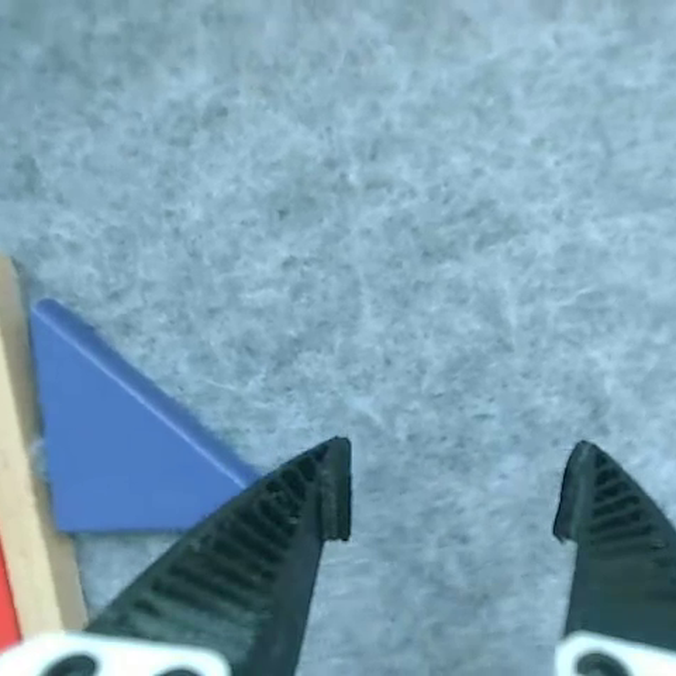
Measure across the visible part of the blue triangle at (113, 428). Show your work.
True size ≈ 3.0 cm
Edge pixels: (52, 500), (152, 383)
Apparent size = √((152 − 52)² + (500 − 383)²) = 154 px
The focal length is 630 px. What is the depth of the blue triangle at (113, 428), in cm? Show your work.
Distance from the camera = focal length × true size ÷ apparent size = 630 × 3.0 ÷ 154 = 12.3 cm
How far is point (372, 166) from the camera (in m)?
0.13
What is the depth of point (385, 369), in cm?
13.0
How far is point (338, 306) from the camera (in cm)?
12.9
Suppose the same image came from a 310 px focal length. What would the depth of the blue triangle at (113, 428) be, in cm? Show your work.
Distance from the camera = focal length × true size ÷ apparent size = 310 × 3.0 ÷ 154 = 6.0 cm
